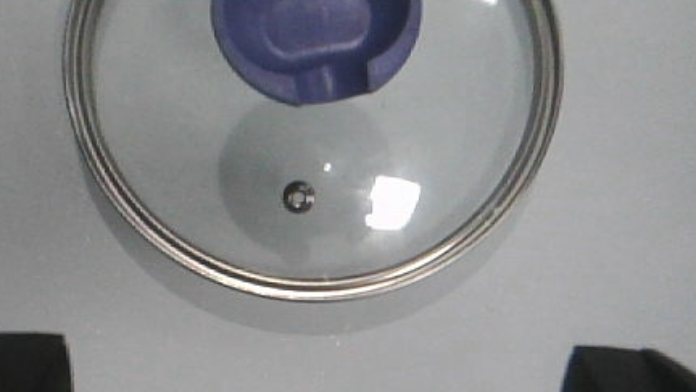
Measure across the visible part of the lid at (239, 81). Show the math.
Physical size ≈ 17.2 cm
Endpoints: (65, 81), (559, 81)
Apparent size = 559 - 65 = 494 px
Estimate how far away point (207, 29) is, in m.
0.284
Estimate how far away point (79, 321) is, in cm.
27.2
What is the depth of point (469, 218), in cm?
27.5
